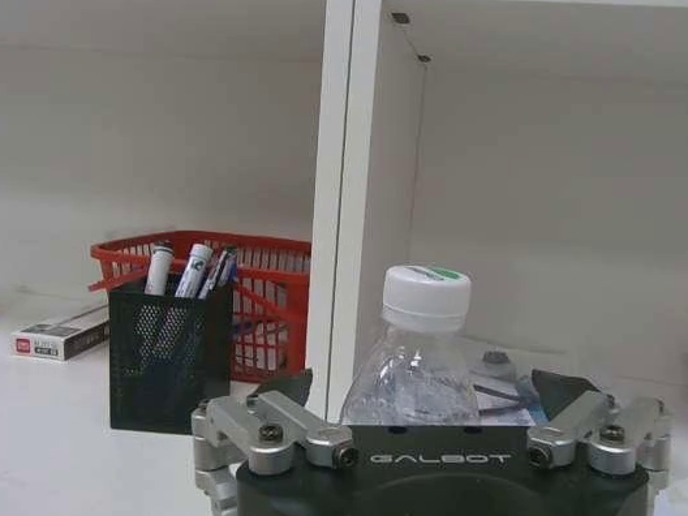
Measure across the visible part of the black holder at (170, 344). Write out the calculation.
True span ≈ 13.2 cm
Opposite edges: (170, 276), (170, 431)
Span in the image = 431 − 276 = 155 px
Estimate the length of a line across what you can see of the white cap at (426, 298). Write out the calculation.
True span ≈ 3.1 cm
Opposite edges: (383, 296), (467, 301)
Span in the image = √((467 − 383)² + (301 − 296)²) = 84 px
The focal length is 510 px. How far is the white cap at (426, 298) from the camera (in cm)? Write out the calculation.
Distance from the camera = focal length × true span ÷ span in the image = 510 × 3.1 ÷ 84 = 18.8 cm
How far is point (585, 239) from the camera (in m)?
0.571
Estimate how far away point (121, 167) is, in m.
0.652
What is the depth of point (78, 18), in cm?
47.8
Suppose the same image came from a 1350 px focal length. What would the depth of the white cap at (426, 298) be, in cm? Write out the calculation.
Distance from the camera = focal length × true span ÷ span in the image = 1350 × 3.1 ÷ 84 = 49.8 cm
